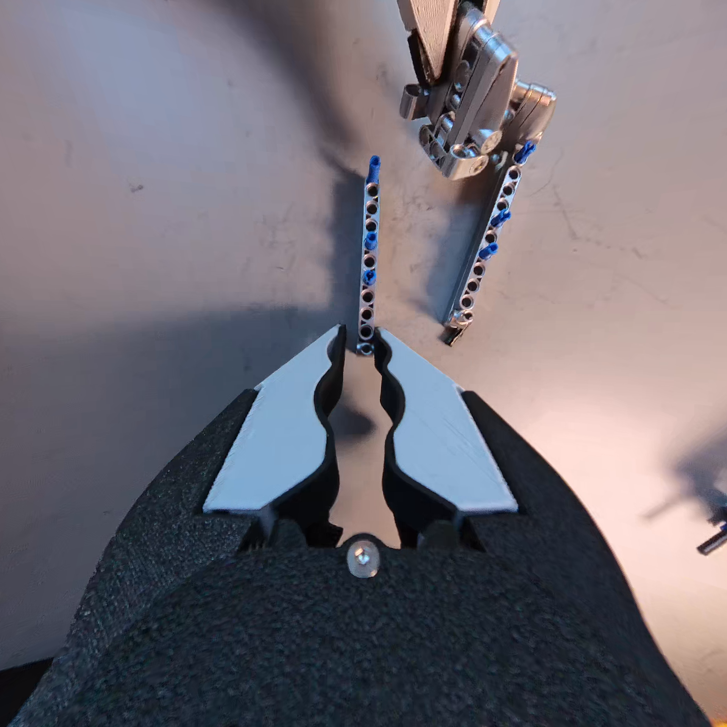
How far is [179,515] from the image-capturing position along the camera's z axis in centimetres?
6.2

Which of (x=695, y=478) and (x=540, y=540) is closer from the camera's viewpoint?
(x=540, y=540)

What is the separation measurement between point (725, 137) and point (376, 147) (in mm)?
192

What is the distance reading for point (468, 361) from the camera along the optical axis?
0.16 m

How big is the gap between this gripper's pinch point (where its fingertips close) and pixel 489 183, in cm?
10.3

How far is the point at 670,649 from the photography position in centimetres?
17.3

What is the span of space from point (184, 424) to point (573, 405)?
202 millimetres

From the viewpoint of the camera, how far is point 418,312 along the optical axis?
0.16m

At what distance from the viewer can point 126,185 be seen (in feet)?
0.47

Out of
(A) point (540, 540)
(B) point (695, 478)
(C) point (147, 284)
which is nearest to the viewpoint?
(A) point (540, 540)

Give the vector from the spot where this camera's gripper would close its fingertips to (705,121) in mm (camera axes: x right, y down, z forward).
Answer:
(185, -117, 13)

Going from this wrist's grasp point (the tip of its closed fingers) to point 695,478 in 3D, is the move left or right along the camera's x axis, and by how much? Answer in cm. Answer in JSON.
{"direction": "right", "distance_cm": 18.6}

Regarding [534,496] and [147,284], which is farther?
[147,284]

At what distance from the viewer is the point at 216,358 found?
150 mm

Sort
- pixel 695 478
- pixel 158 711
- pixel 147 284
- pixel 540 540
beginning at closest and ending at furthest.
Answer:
pixel 158 711 → pixel 540 540 → pixel 147 284 → pixel 695 478

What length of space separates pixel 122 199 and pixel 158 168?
0.02 m

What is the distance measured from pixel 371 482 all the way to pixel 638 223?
0.20 m

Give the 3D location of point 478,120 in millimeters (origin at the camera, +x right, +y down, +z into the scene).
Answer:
(37, -77, 97)

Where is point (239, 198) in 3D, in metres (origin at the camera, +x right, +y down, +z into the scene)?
(-0.061, -0.080, 0.149)

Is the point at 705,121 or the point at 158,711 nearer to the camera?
the point at 158,711

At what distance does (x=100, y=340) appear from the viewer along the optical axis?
0.15 meters

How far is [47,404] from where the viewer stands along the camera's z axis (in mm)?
144

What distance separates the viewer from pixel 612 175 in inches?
6.40

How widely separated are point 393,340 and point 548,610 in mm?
92

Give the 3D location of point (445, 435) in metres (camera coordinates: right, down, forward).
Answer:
(0.022, 0.019, 0.081)

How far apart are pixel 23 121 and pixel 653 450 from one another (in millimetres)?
355

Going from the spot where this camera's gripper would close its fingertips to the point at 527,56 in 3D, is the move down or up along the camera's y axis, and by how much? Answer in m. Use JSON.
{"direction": "up", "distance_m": 0.144}
